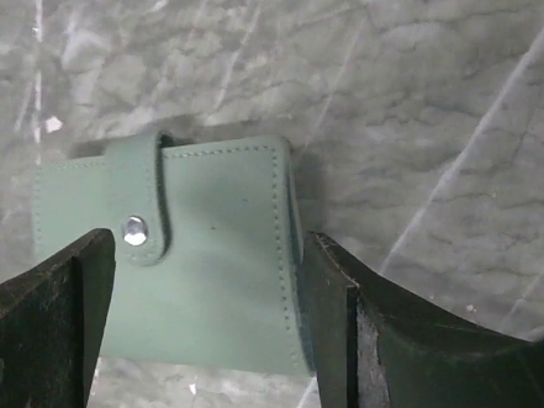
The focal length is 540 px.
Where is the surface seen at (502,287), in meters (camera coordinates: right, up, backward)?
(0.062, -0.023, -0.151)

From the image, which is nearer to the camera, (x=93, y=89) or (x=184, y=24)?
(x=184, y=24)

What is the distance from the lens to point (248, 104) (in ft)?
0.568

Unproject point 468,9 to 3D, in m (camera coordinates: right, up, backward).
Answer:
(0.051, 0.051, -0.142)

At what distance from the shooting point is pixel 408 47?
15.0 cm

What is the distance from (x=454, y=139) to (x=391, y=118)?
1.8 cm

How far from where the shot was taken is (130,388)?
218 mm

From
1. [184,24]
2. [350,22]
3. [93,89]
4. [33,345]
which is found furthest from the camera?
[93,89]

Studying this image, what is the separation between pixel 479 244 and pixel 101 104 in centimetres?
13.9

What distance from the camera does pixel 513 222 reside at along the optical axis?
147 millimetres

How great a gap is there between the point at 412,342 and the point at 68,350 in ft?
0.227

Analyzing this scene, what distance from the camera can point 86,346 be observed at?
11.9 cm

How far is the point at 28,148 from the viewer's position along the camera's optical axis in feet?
0.719

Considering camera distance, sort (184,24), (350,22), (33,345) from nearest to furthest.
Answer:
1. (33,345)
2. (350,22)
3. (184,24)

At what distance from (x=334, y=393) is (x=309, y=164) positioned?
78mm

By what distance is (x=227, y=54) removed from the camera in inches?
6.81

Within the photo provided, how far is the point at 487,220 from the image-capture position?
15.0 centimetres

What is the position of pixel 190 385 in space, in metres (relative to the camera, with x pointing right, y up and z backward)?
(-0.031, -0.069, -0.204)

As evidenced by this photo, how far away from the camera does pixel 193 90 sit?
181mm

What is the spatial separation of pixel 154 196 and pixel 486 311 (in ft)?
0.339

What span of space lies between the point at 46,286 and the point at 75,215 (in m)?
0.098

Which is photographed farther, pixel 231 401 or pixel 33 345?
pixel 231 401

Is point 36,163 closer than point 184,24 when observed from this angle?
No
